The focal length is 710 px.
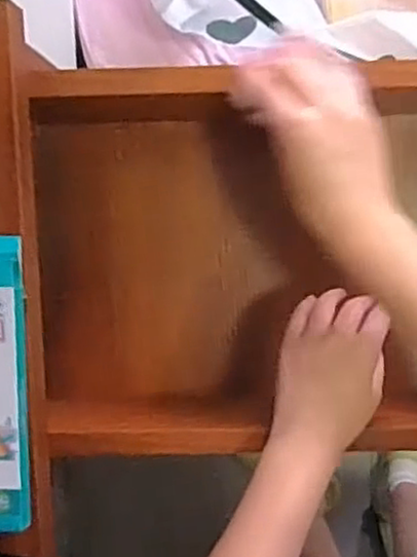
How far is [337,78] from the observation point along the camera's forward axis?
0.467 metres

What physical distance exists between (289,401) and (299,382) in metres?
0.015

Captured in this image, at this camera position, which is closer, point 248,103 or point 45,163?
point 248,103

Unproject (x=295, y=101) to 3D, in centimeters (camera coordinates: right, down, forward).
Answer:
(5.4, -10.9, 44.6)

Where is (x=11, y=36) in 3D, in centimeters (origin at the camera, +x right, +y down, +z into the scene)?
(-12.4, -15.2, 46.7)

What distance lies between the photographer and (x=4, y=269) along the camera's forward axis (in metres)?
0.425

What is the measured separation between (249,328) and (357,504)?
72.7 centimetres

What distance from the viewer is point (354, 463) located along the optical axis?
1227mm

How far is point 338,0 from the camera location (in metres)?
0.663

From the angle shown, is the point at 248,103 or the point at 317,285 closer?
the point at 248,103

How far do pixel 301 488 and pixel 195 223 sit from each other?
26.7 centimetres

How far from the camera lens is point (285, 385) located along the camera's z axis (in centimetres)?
49.7

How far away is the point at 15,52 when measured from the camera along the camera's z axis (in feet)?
1.534

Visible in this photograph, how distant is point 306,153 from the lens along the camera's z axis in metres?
0.443

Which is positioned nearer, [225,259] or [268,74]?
[268,74]

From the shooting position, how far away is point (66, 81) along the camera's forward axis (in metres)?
0.479

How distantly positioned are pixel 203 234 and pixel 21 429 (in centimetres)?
25.8

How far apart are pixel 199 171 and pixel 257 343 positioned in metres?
0.158

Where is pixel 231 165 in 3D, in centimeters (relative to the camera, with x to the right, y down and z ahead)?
(2.0, -9.5, 61.3)

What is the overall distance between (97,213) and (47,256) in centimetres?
6.0

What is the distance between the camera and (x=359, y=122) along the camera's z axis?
0.451 meters
